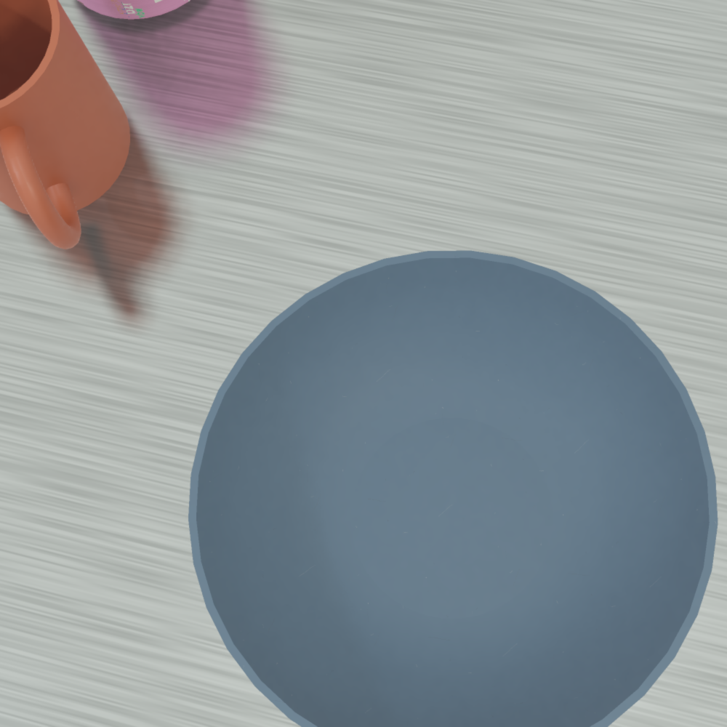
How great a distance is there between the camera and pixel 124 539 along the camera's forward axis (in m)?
0.513

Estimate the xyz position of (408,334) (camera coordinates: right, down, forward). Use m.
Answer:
(0.018, -0.012, 0.504)

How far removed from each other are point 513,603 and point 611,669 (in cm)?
4.9

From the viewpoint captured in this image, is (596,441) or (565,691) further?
(596,441)

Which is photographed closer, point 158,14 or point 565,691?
point 565,691

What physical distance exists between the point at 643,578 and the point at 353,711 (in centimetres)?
11.8

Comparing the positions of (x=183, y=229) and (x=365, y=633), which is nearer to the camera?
(x=365, y=633)

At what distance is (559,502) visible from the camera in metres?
0.495

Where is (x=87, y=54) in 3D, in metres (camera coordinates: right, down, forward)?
(-0.112, -0.126, 0.507)

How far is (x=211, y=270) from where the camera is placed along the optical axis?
1.774 ft

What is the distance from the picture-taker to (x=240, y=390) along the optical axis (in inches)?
18.92

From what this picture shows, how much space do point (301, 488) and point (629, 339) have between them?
142 millimetres

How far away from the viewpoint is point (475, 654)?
481mm

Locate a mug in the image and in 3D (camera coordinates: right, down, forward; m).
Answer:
(54,120), at (-0.121, -0.095, 0.489)

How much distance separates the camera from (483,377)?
50.8 centimetres

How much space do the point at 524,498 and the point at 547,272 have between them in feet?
0.300

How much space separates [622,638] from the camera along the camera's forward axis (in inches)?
18.06

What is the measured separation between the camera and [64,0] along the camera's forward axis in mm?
584
